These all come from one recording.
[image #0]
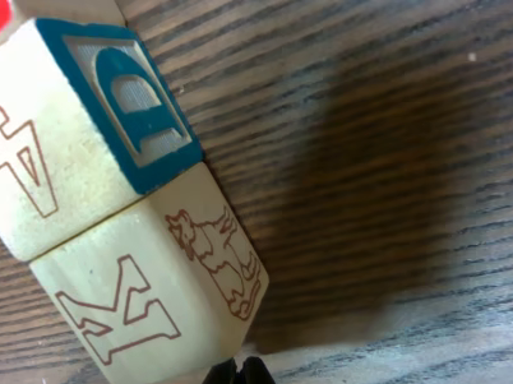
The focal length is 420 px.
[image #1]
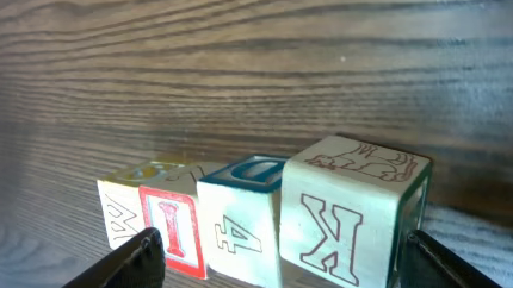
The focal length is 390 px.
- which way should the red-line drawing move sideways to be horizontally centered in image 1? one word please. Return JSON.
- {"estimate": "left"}
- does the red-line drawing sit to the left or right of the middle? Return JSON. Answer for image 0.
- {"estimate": "left"}
